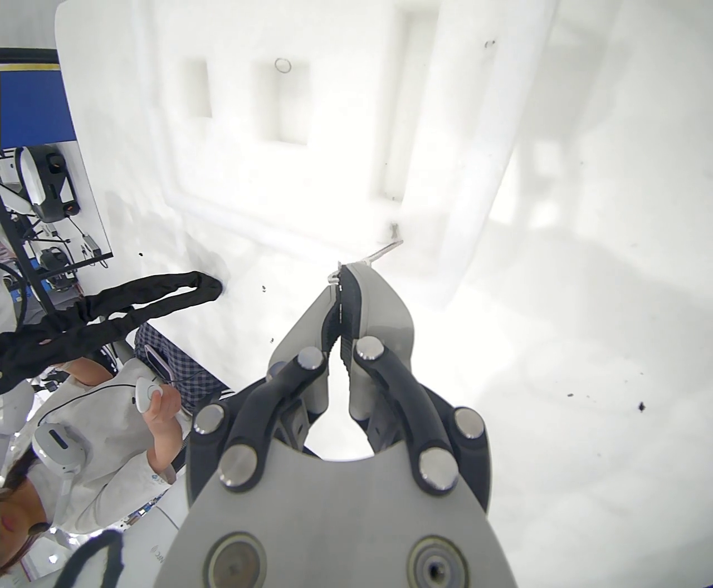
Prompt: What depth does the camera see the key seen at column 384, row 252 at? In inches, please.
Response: ~7 inches

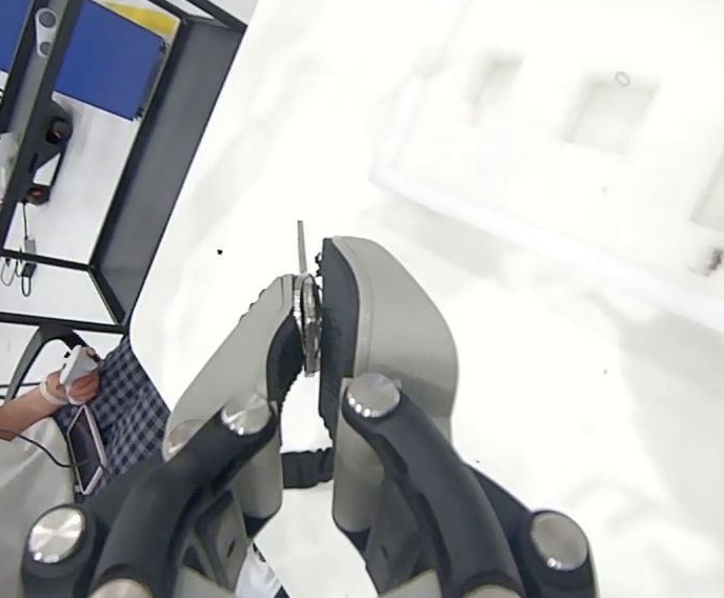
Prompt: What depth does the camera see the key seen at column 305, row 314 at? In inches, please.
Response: ~5 inches

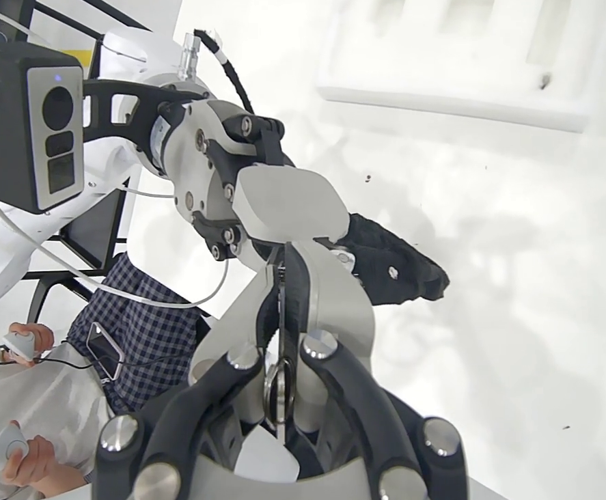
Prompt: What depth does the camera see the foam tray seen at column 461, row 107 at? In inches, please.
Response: ~14 inches

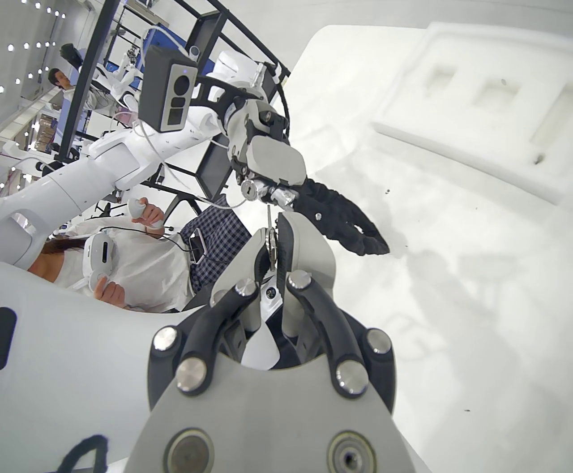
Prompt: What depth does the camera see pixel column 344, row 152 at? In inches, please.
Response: ~19 inches

